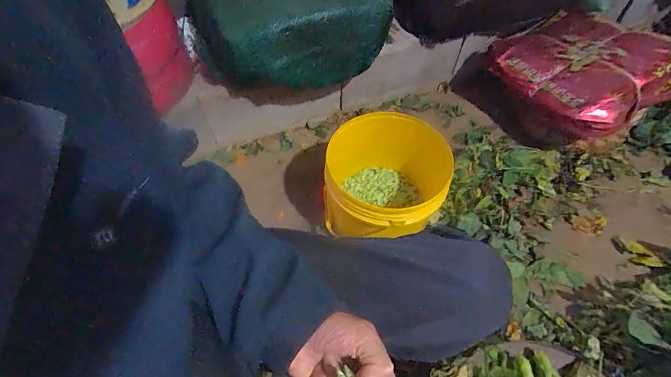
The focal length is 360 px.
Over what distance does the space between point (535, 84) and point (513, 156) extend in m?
0.202

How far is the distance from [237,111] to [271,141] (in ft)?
0.450

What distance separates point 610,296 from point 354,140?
648mm

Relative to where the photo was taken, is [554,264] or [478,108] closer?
[554,264]

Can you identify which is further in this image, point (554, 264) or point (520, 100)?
point (520, 100)

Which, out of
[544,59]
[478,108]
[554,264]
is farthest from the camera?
[478,108]

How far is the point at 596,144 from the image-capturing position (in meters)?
1.021

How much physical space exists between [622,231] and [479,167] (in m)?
0.381

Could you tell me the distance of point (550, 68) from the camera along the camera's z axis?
0.941m

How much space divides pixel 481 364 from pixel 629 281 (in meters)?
0.636

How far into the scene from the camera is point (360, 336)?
307mm

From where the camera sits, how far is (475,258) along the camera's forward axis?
0.385 meters

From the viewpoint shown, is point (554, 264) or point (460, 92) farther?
point (460, 92)

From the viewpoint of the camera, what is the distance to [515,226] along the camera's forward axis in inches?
35.66

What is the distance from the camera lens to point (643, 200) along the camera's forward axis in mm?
961

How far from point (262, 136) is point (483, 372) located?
889mm

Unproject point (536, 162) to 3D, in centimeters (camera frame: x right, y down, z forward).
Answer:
(56.1, -7.4, 99.5)

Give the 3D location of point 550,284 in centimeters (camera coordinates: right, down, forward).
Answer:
(50.3, 22.4, 83.3)

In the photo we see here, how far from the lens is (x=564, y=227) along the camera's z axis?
92.3 cm

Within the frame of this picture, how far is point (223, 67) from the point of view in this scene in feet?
3.409

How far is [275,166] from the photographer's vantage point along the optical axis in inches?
44.25

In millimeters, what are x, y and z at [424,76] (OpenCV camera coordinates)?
(293, -371, 1176)

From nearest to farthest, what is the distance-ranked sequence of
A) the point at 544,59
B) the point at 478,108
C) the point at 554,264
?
1. the point at 554,264
2. the point at 544,59
3. the point at 478,108
